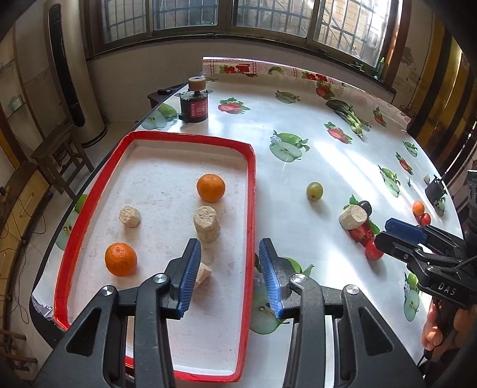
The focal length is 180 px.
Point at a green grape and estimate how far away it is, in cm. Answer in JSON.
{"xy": [314, 191], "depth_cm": 24.0}
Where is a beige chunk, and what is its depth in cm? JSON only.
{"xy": [353, 216], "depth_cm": 20.8}
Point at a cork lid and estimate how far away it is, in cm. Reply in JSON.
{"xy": [197, 84], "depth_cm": 29.6}
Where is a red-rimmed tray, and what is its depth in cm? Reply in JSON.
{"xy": [251, 191], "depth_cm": 22.8}
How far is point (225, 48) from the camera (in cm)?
101.0
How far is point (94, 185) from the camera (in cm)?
19.4
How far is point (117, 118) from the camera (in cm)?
165.0
